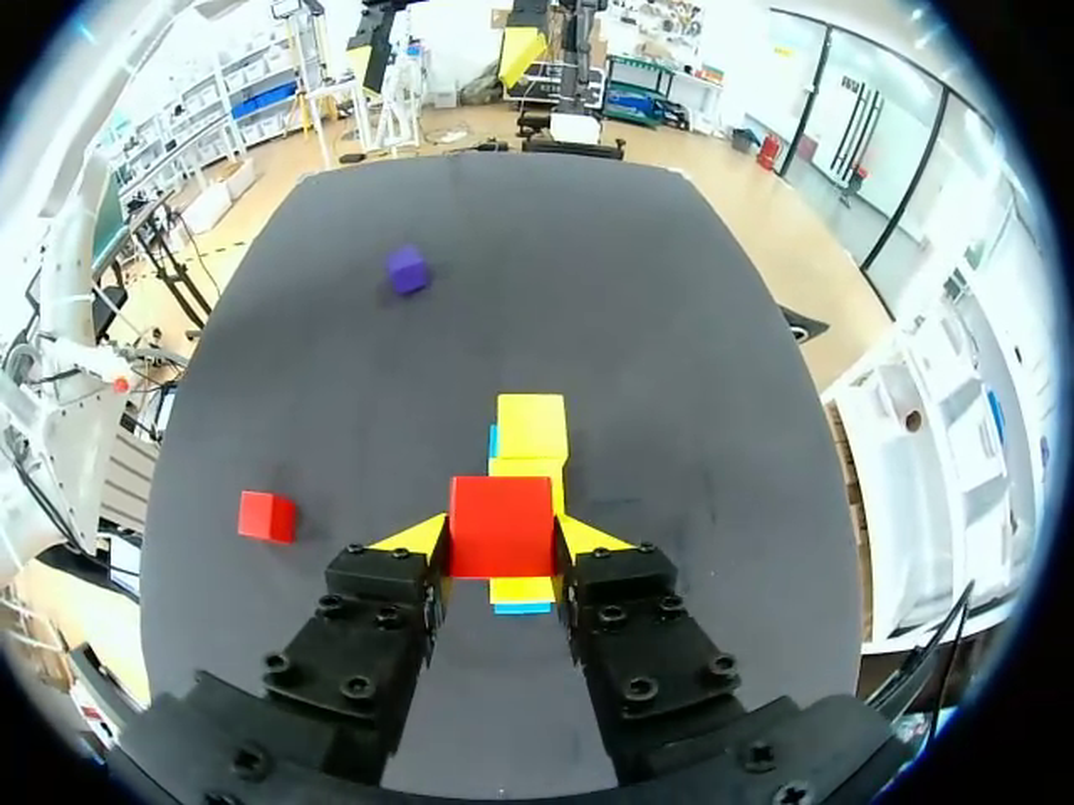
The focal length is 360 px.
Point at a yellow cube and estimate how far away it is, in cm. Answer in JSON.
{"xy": [531, 420], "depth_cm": 15.5}
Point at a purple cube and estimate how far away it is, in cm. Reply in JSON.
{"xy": [408, 269], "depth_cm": 29.3}
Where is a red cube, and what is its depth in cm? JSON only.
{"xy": [265, 515], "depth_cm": 17.6}
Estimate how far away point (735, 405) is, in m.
0.266
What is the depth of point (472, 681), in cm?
16.1
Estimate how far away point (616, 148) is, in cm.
182.7
